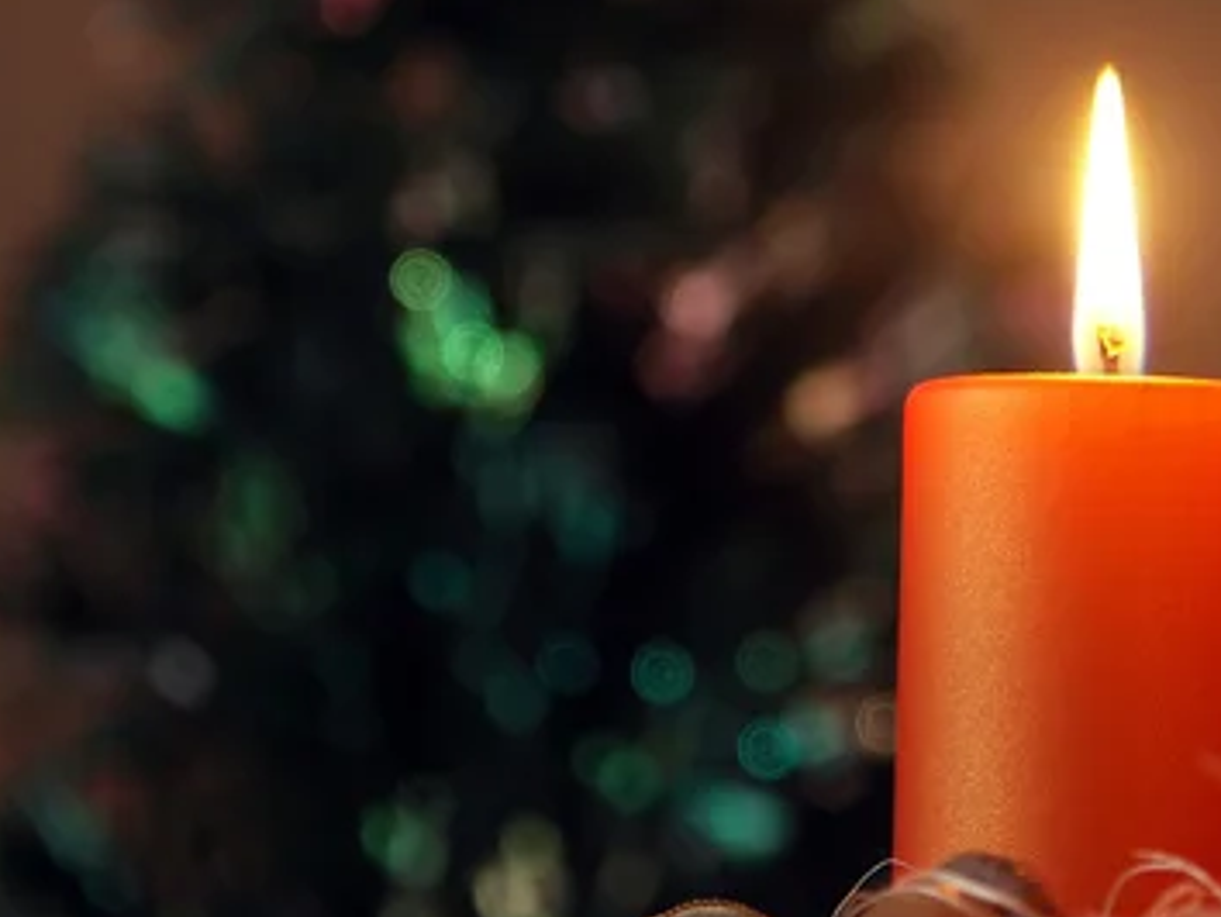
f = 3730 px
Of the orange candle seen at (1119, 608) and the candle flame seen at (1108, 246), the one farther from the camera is the candle flame.
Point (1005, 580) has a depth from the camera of 41.6 cm.
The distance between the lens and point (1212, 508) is 41.2 cm.
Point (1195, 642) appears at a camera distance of 41.1 cm.
